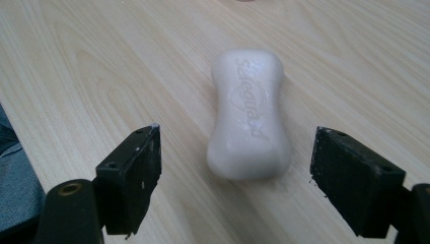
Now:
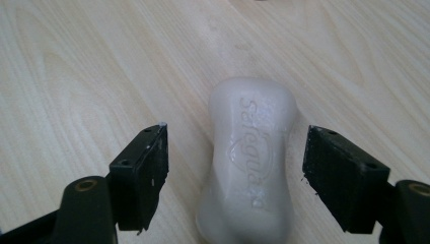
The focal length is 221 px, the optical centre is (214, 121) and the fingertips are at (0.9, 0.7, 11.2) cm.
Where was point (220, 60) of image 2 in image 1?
[218, 45]
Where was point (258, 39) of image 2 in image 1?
[248, 28]
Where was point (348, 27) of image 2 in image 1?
[321, 15]
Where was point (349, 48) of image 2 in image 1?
[324, 29]
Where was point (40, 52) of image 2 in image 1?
[73, 50]
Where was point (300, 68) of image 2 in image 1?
[285, 46]
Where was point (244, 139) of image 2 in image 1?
[241, 87]
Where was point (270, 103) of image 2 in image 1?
[260, 60]
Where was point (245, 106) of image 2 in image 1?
[240, 64]
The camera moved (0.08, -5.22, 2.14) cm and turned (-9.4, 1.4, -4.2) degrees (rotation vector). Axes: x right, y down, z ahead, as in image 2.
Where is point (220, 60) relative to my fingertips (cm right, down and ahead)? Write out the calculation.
In image 1: (218, 45)
Lens distortion: small
Corrected for the turn = (218, 45) rotated by (9.4, -1.4, 4.2) degrees = (220, 2)
Parallax in y = 2 − 60 = -58 px
Pixels from centre = 2 − 121 = -119 px
Depth = (focal length × move down − pixels from centre × move ahead) / parallax = (221 × (-5.22) − (-119) × 2.14) / (-58) = (-1153.62 − (-254.66)) / (-58) = -898.96 / (-58) = 15.5 cm
Right of the camera = (x − centre x) × depth / focal length = (220 − 214) × 15.5 / 221 = 0.4 cm
Down from the camera = (y − centre y) × depth / focal length = (60 − 121) × 15.5 / 221 = -4.3 cm
From the fingertips = (right, down, depth) − fingertips = (0.4, -4.3, 15.5) − (0.9, 0.7, 11.2) = (-0.5, -5.0, 4.3) cm
Between the fingers? no
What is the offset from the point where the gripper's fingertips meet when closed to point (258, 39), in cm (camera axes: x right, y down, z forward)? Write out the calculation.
In image 1: (248, 28)
Lens distortion: small
Corrected for the turn = (248, 28) rotated by (9.4, -1.4, 4.2) degrees = (254, -15)
Parallax in y = -15 − 39 = -54 px
Pixels from centre = -15 − 121 = -136 px
Depth = (focal length × move down − pixels from centre × move ahead) / parallax = (221 × (-5.22) − (-136) × 2.14) / (-54) = (-1153.62 − (-291.04)) / (-54) = -862.58 / (-54) = 16.0 cm
Right of the camera = (x − centre x) × depth / focal length = (258 − 214) × 16.0 / 221 = 3.2 cm
Down from the camera = (y − centre y) × depth / focal length = (39 − 121) × 16.0 / 221 = -5.9 cm
From the fingertips = (right, down, depth) − fingertips = (3.2, -5.9, 16.0) − (0.9, 0.7, 11.2) = (2.3, -6.6, 4.8) cm
Between the fingers? no
